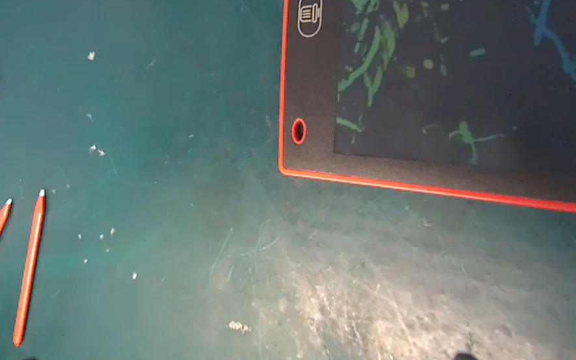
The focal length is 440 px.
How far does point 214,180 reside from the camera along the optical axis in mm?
241

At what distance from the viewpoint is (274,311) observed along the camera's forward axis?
228 mm

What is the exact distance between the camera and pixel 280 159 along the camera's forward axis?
0.725 feet

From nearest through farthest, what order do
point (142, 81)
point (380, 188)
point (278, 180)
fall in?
point (380, 188), point (278, 180), point (142, 81)

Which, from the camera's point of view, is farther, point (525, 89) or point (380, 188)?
point (380, 188)

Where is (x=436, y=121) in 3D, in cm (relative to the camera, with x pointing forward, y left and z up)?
(18.9, -5.9, 2.4)

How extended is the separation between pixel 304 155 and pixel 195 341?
0.119m

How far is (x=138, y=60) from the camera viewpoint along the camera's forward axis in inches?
10.31

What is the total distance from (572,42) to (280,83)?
0.117 m

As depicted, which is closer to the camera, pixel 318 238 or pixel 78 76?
pixel 318 238

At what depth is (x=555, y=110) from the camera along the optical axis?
0.561 ft

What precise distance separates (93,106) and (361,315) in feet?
0.683

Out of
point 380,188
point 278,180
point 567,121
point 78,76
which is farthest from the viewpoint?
point 78,76

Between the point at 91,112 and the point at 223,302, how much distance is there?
0.150 metres

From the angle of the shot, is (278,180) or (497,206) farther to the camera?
(278,180)

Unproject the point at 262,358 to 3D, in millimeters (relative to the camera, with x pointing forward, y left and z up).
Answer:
(233, 15, -84)

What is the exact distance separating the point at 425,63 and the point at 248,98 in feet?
0.286

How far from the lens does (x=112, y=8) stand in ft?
0.891

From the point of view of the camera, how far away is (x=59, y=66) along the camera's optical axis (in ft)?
0.979

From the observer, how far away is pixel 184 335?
0.838 feet

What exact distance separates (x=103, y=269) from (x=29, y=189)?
9.8 cm

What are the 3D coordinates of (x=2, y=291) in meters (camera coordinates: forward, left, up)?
(0.342, 0.235, -0.084)

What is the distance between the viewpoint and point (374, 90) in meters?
0.199
